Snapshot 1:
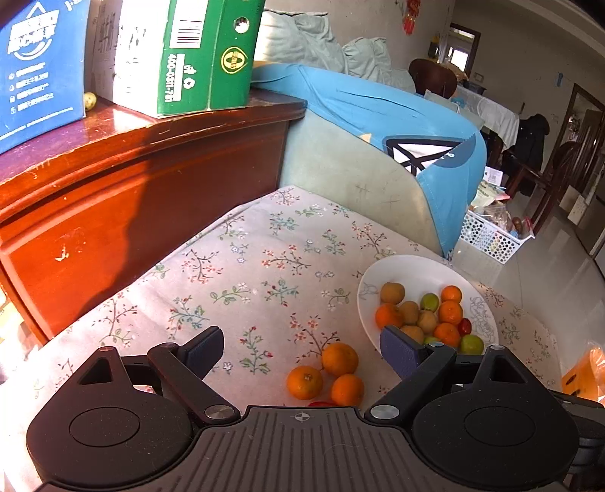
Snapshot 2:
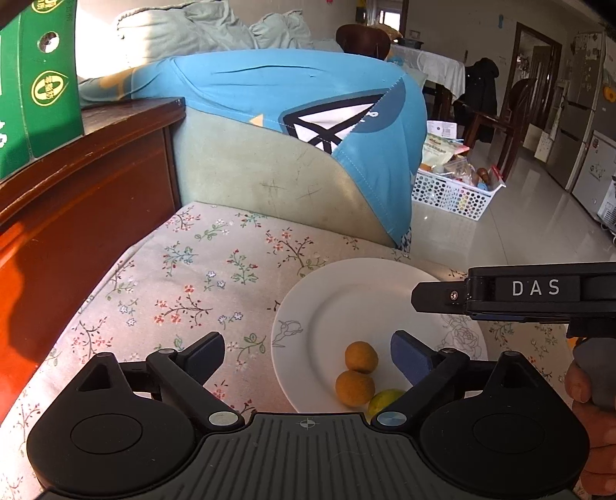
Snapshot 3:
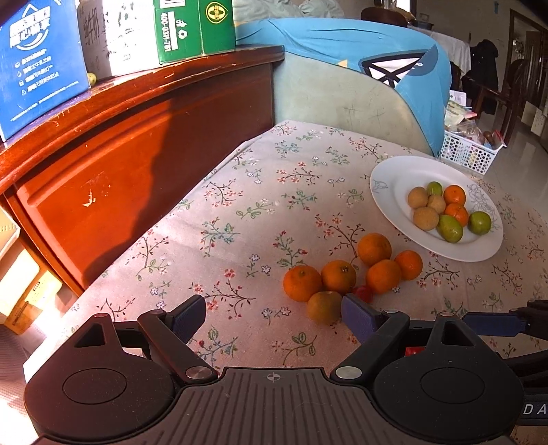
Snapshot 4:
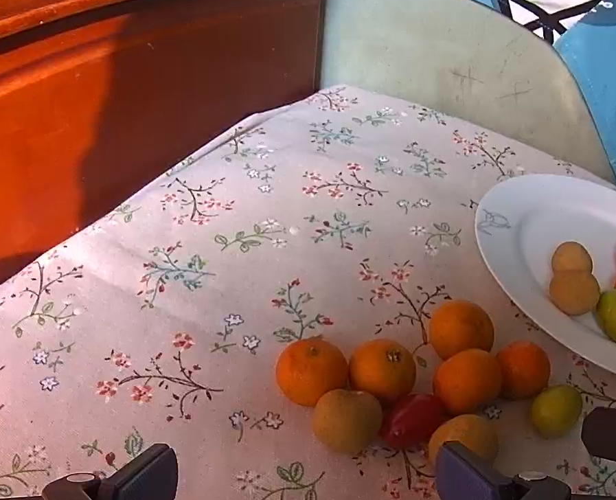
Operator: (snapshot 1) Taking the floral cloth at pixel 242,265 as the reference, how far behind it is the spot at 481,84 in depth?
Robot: Approximately 267.9 cm.
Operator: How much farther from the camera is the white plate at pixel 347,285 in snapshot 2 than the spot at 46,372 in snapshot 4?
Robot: 6.5 cm.
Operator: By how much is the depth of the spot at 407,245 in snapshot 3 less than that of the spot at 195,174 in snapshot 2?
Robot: 11.8 cm.
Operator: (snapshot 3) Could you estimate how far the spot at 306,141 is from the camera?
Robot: Approximately 40.8 cm.
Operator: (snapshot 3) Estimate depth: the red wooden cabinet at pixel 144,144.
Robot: Approximately 24.4 cm.
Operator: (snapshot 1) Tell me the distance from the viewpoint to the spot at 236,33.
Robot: Approximately 21.0 cm.
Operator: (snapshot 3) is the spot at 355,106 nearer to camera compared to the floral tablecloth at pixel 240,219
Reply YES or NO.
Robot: NO.
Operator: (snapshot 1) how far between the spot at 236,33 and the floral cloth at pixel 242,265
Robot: Approximately 26.8 cm.
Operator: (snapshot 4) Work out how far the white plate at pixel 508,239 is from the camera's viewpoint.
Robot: Approximately 31.6 cm.
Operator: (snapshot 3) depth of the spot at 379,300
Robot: Approximately 20.8 cm.
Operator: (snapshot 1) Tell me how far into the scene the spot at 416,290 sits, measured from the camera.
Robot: Approximately 35.2 cm.
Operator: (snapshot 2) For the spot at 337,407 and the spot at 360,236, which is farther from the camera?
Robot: The spot at 360,236.
